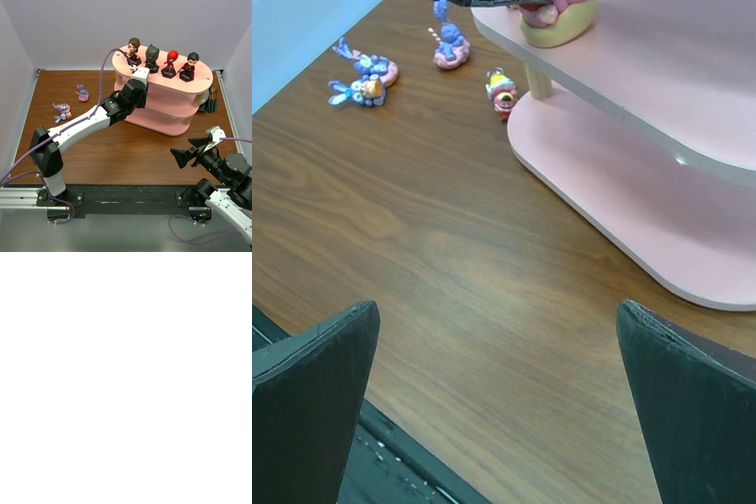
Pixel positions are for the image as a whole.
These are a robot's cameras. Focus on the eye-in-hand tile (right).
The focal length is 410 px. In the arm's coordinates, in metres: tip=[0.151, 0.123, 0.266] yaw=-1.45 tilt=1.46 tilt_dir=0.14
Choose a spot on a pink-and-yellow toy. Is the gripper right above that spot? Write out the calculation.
Pink-and-yellow toy: at (554, 19)
Spot straight below the gripper: (565, 434)
Error right in the picture ≈ 0.036 m (measured in the arm's xy plane; from this camera angle, the point appears left of the landing spot)
Error up in the picture ≈ 0.247 m
Picture right, in the arm's axes = (cos(yaw), sin(yaw)) = (cos(-1.45), sin(-1.45)) = (0.121, -0.993)
Picture up, in the arm's axes = (-sin(yaw), cos(yaw)) = (0.993, 0.121)
Move = error right × picture right + error up × picture up = 0.036 × (0.121, -0.993) + 0.247 × (0.993, 0.121) = (0.250, -0.006) m
New position = tip + move = (0.151, 0.123) + (0.250, -0.006) = (0.401, 0.117) m
Distance to move = √(0.250² + (-0.006)²) = 0.250 m
Lined up (within 0.02 m)? 0.250 ≥ 0.02, so no
